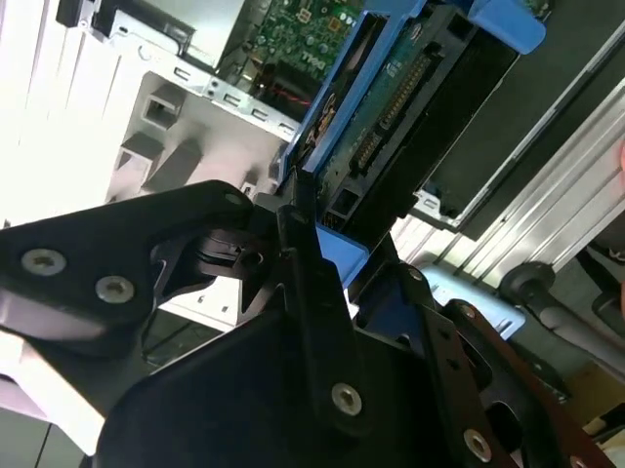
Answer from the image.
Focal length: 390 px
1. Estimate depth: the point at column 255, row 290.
11.3 cm
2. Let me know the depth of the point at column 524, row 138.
30.4 cm
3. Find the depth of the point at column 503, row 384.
10.2 cm
